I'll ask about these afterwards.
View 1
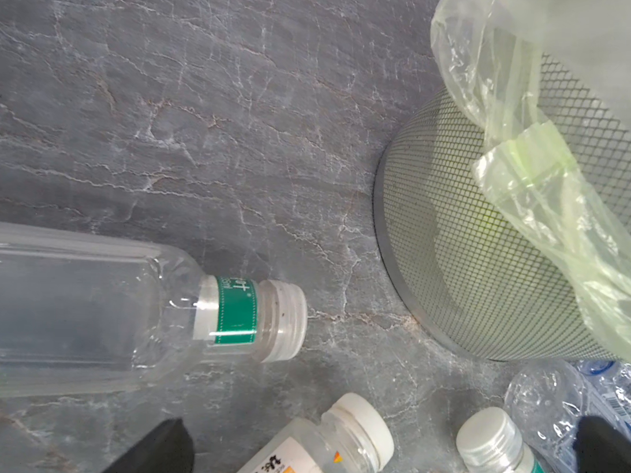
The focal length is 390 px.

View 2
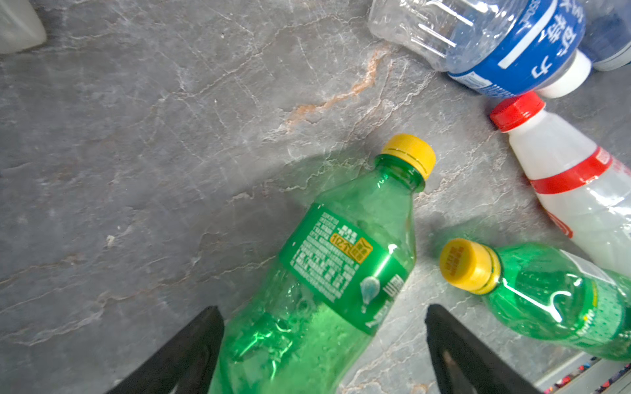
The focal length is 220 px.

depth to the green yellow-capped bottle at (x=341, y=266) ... 0.090 m
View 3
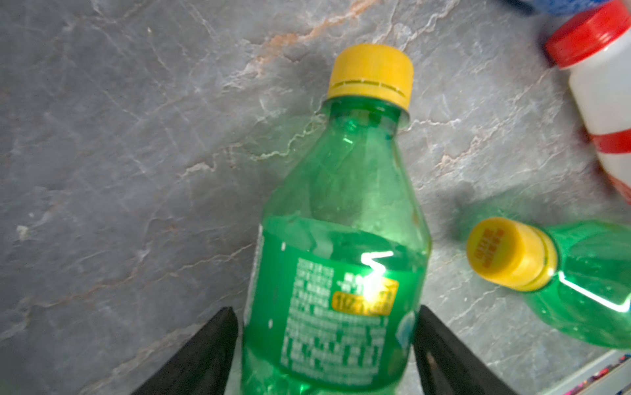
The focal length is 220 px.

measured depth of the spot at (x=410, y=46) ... 0.121 m
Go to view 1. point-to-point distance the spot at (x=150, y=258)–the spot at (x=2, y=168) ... 0.101 m
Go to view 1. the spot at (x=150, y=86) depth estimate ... 0.262 m
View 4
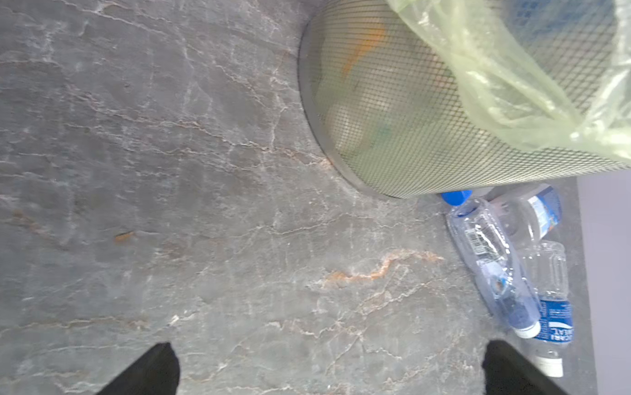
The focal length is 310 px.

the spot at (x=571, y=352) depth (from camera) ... 0.541 m
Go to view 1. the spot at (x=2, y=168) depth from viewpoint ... 0.222 m
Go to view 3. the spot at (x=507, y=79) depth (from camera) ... 0.136 m
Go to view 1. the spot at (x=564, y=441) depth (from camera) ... 0.250 m
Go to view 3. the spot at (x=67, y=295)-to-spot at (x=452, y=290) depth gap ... 0.044 m
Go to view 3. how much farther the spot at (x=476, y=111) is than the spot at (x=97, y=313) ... 0.035 m
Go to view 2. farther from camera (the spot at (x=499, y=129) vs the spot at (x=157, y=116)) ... the spot at (x=499, y=129)
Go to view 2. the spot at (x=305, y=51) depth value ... 0.154 m
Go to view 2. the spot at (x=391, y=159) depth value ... 0.122 m
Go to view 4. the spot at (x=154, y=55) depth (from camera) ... 0.217 m
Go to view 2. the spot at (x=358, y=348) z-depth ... 0.099 m
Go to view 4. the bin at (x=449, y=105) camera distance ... 0.188 m
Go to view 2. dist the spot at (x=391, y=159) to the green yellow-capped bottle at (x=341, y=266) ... 0.063 m
